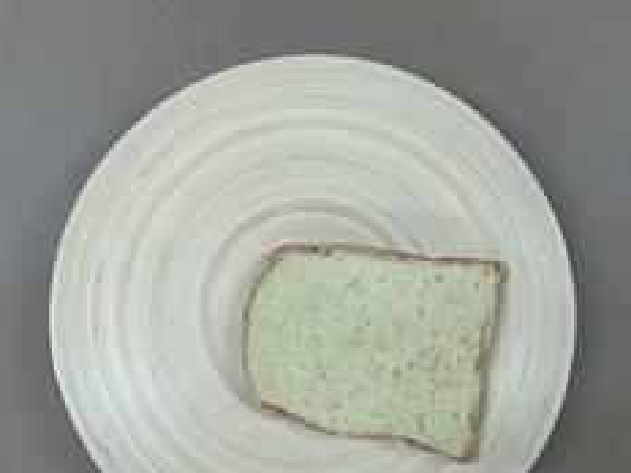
To fit around the bread at (365, 341), the fingers should spread 14 centimetres.
From the viewpoint of this photo, the plate at (270, 156) is 62 centimetres away.
In the real scene, the plate at (270, 156) and the bread at (365, 341) are separated by 12 centimetres, point to point.
